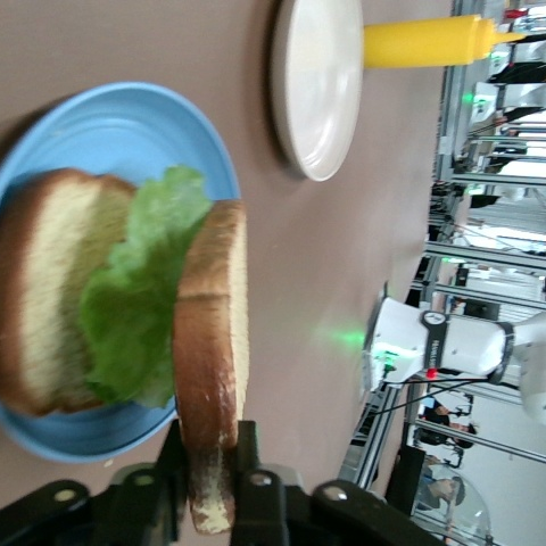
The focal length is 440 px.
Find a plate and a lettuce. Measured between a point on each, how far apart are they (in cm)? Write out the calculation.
Plate: pixel (100, 114), depth ≈ 21.3 cm
Lettuce: pixel (146, 284), depth ≈ 17.9 cm
Difference in the image plane ≈ 8.8 cm
Depth difference = 21.3 − 17.9 = 3.4 cm
Straight-line distance = √(difference in the image plane² + depth difference²) = √(8.8² + 3.4²) = 9.4 cm
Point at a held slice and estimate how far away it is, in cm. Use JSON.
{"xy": [214, 329], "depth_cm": 12.5}
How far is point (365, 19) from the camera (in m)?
0.558
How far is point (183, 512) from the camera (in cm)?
14.0
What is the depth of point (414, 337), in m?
0.924
